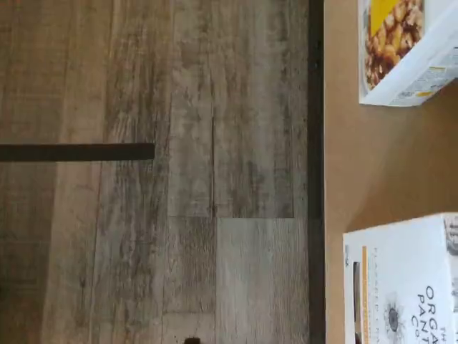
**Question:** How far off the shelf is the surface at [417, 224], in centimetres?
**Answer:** Approx. 15.5 cm

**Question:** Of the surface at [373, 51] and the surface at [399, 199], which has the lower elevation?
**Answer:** The surface at [399, 199]

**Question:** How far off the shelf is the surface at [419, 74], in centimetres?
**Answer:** Approx. 7.6 cm

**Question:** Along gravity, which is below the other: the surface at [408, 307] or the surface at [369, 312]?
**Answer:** The surface at [369, 312]

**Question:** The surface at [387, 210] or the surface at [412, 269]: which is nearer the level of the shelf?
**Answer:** The surface at [387, 210]

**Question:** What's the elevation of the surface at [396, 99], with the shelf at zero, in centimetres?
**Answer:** Approx. 2.1 cm

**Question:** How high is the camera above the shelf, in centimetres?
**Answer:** Approx. 39.0 cm

